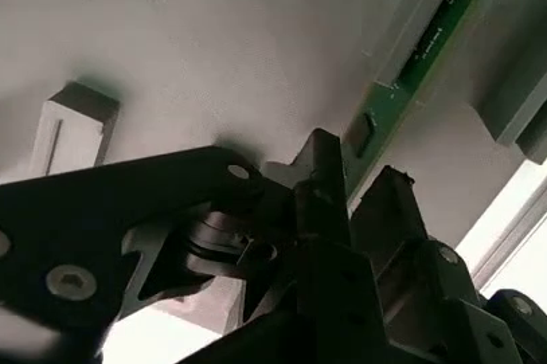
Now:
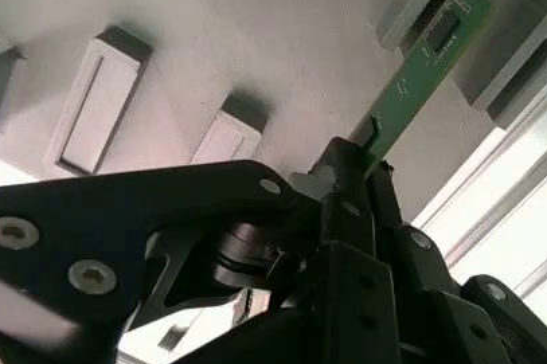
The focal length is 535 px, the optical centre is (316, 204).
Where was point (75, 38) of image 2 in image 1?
[34, 100]
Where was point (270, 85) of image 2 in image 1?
[256, 130]
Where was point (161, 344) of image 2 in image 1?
out of view
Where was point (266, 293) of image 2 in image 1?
out of view
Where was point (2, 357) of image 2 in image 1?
on the gripper
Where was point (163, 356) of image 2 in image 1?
out of view
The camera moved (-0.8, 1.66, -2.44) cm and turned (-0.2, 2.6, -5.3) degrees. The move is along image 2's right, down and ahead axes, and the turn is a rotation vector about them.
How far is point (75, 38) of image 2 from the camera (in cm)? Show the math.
In image 1: (34, 100)
Lens distortion: small
With the camera's turn undone = (34, 100) rotated by (0.2, -2.6, 5.3) degrees = (13, 68)
Shift in x = 13 - 75 = -62 px
Pixels from centre = 13 - 316 = -303 px
Depth = (focal length * move right - pixels from centre * move ahead) / shift = (535 * (-0.8) - (-303) * (-2.44)) / (-62) = (-428 - 739.32) / (-62) = -1167.32 / (-62) = 18.8 cm
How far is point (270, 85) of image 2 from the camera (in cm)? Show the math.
In image 1: (256, 130)
Lens distortion: small
With the camera's turn undone = (256, 130) rotated by (0.2, -2.6, 5.3) degrees = (239, 121)
Shift in y = 121 - 85 = 36 px
Pixels from centre = 121 - 204 = -83 px
Depth = (focal length * move down - pixels from centre * move ahead) / shift = (535 * 1.66 - (-83) * (-2.44)) / 36 = (888.1 - 202.52) / 36 = 685.58 / 36 = 19.0 cm
